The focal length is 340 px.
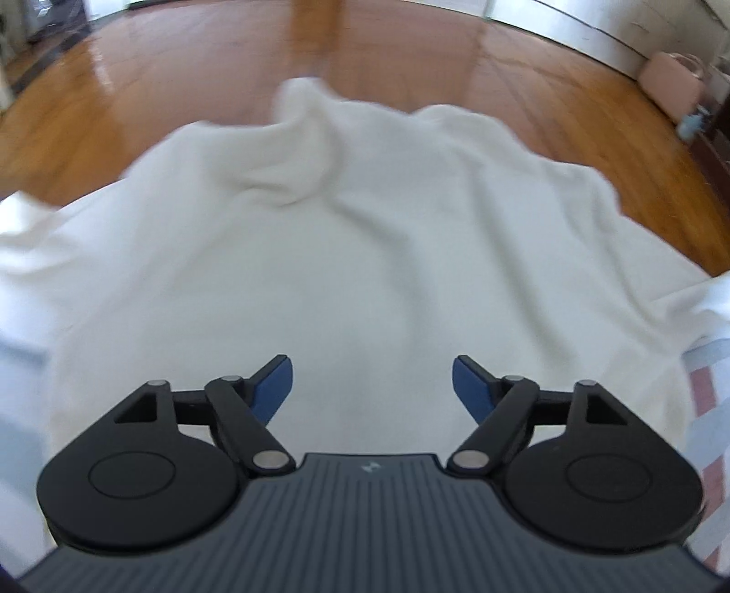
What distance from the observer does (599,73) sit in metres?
0.72

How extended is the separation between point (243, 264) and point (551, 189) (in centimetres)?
31.3

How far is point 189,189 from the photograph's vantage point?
0.23 meters

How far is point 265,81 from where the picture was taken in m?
0.37

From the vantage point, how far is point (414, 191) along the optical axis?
252 mm

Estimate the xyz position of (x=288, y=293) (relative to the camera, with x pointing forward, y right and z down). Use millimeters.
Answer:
(204, -50, -2)

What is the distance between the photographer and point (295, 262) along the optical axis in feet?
0.70

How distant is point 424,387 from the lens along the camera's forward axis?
0.619 ft

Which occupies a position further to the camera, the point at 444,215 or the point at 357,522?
the point at 444,215

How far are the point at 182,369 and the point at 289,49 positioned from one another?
506 millimetres

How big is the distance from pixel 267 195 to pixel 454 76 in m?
0.40

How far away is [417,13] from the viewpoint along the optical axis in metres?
0.64

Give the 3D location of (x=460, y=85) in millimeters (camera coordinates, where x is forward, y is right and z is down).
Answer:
(426, 134, -316)

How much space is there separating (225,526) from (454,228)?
239 millimetres

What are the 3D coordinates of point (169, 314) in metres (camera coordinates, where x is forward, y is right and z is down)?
(0.191, -0.128, 0.011)

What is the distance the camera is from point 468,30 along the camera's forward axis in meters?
0.62

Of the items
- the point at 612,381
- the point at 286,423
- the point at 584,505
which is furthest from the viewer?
the point at 612,381

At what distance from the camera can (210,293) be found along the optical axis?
200mm

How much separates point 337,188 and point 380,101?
8.09 inches

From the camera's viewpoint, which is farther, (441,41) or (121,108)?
(441,41)

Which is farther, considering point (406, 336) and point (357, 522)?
point (406, 336)

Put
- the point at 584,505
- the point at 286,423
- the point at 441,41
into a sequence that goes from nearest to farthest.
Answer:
the point at 584,505 < the point at 286,423 < the point at 441,41

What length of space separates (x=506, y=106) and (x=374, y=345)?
430 millimetres
